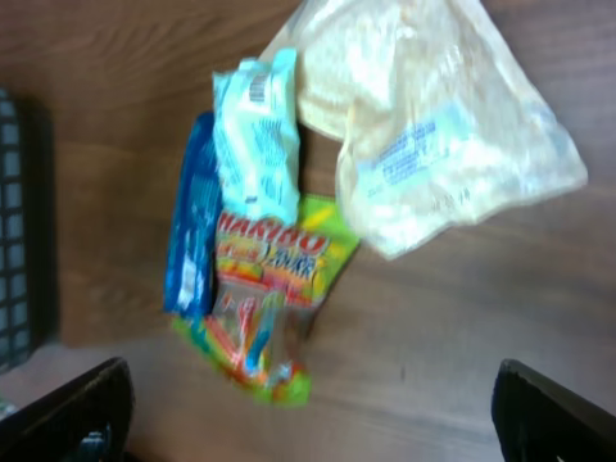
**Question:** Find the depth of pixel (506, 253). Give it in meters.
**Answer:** Around 0.268 m.

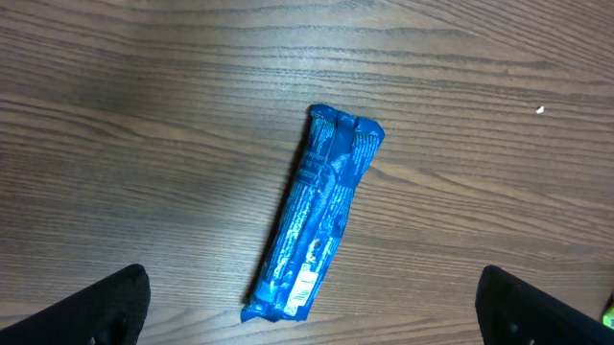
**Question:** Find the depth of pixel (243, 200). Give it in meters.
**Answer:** Around 0.256 m.

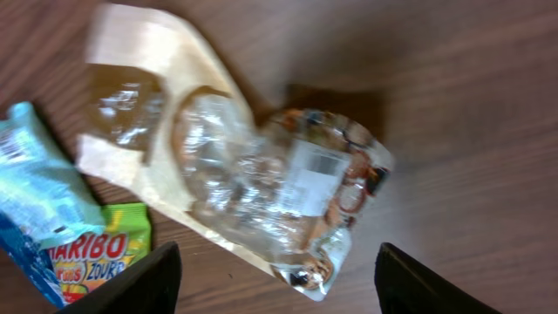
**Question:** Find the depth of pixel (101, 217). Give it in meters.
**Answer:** Around 0.265 m.

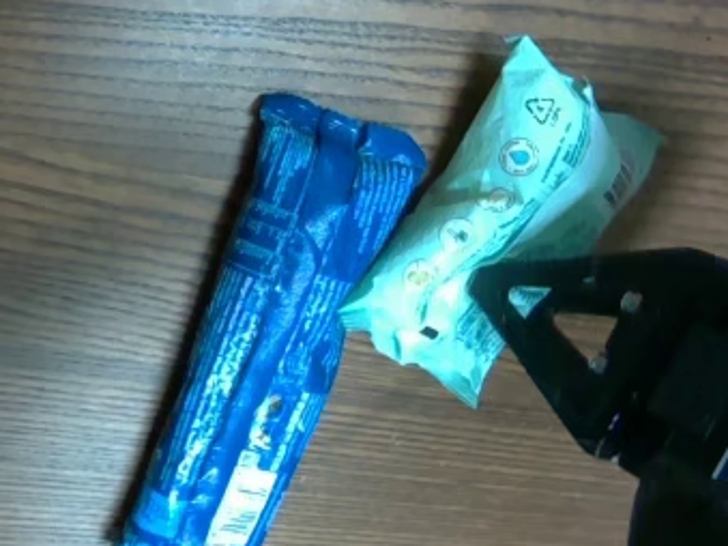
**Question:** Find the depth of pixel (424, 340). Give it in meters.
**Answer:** Around 0.262 m.

